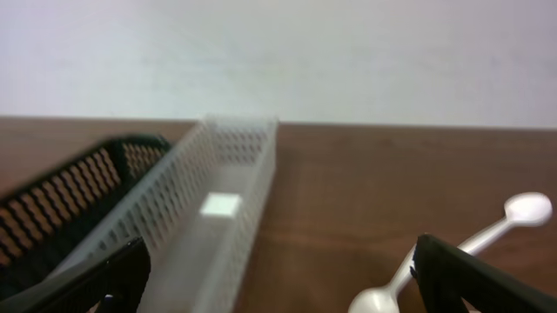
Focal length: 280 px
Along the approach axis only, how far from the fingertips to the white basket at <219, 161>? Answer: 37.2 cm.
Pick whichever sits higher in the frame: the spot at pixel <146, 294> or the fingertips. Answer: The fingertips.
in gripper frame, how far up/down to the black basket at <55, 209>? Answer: 14.0 cm down.
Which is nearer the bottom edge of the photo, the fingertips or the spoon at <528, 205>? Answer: The fingertips.
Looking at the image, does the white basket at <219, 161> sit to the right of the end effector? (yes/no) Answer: No.
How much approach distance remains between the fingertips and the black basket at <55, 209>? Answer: 22.3 cm.
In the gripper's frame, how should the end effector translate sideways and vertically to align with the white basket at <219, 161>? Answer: 10.1 cm to the left, 14.3 cm down.
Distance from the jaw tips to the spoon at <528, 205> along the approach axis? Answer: 22.3 cm.
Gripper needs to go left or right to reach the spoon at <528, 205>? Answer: Right.
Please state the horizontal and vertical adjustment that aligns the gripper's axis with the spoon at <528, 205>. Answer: 31.5 cm to the right, 13.1 cm down.
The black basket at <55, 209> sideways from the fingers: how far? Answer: 28.4 cm to the left.
